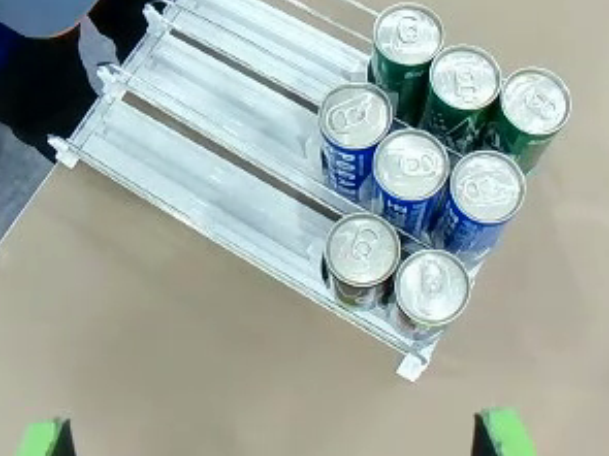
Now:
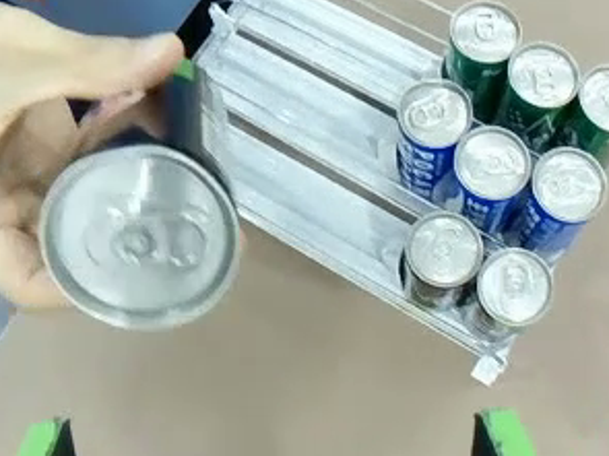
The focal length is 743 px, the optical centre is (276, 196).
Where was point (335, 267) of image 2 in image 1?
[263, 265]
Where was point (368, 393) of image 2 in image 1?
[295, 389]
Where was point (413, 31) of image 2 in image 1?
[345, 32]
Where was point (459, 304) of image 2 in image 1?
[383, 302]
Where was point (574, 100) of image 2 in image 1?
[495, 102]
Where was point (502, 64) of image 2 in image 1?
[424, 67]
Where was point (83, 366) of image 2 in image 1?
[19, 361]
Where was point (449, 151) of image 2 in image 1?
[368, 153]
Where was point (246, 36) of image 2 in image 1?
[180, 36]
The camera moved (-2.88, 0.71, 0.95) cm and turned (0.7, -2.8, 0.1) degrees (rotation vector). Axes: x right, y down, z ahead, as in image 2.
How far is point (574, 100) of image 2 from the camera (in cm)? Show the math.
Same point in image 1: (495, 102)
Lens distortion: too large to triangulate
Depth by eye ≈ 49.8 cm
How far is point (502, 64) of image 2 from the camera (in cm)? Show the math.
Same point in image 1: (424, 67)
Lens distortion: too large to triangulate
Depth by eye ≈ 51.0 cm
